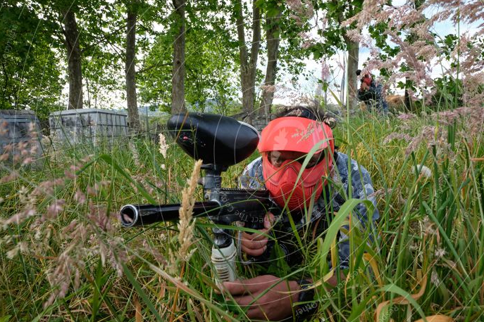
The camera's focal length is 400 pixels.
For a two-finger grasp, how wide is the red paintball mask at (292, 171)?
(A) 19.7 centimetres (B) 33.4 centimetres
(A) 19.7 centimetres
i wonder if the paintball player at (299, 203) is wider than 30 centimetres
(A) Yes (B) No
(A) Yes
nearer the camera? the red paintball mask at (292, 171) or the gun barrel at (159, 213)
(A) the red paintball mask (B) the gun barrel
(B) the gun barrel
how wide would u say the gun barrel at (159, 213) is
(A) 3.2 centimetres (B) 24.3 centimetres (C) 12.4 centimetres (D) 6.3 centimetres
(A) 3.2 centimetres
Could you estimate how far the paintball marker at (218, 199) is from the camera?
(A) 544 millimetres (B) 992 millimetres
(B) 992 millimetres
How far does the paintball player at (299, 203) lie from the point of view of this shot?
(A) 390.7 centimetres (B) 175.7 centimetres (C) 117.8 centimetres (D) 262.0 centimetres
(C) 117.8 centimetres
